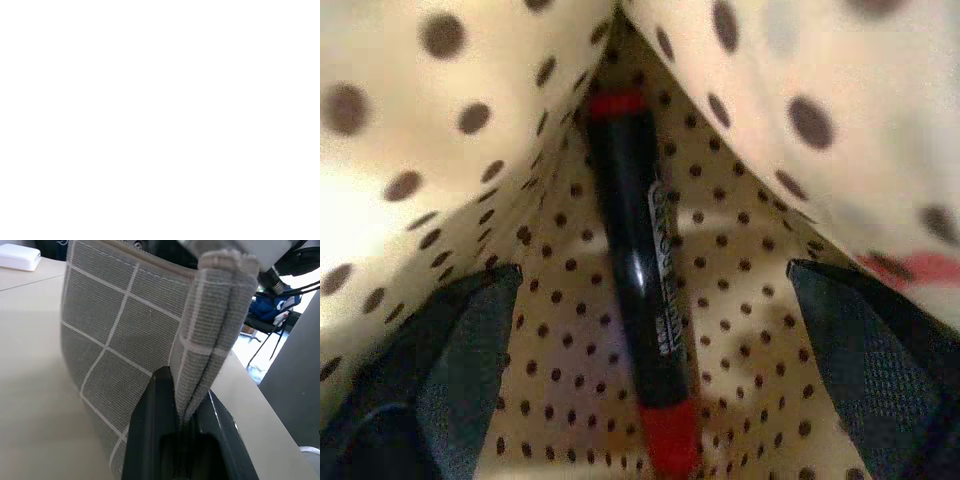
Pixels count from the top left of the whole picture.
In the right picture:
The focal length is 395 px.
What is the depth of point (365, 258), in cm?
6.0
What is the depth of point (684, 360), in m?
0.131
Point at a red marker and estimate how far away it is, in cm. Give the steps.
Position in the image: (640, 271)
Edge pixels: (616, 290), (674, 281)
Apparent span = √((674 - 616)² + (290 - 281)²) = 59 px
True span ≈ 1.8 cm
Depth = focal length · true span / apparent span = 395 · 1.8 / 59 = 12.1 cm
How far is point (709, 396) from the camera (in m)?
0.141
